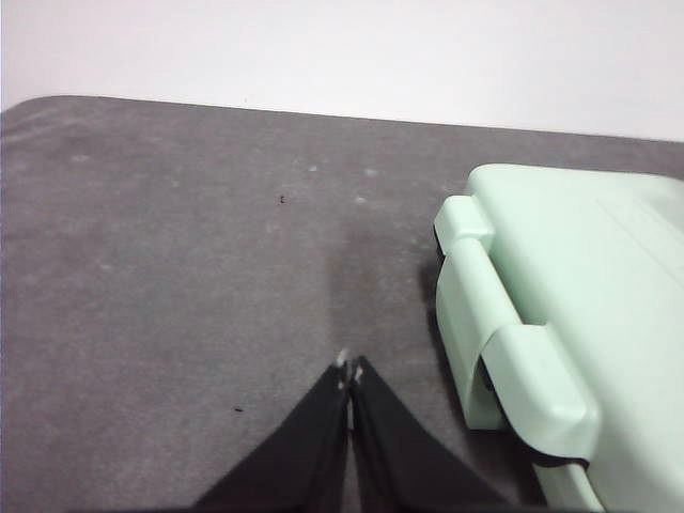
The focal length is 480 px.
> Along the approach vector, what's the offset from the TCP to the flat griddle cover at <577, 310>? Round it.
Approximately 8 centimetres.
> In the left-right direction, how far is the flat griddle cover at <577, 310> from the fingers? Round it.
9 centimetres right.
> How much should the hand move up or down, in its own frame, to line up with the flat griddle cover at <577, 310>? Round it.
2 centimetres down.
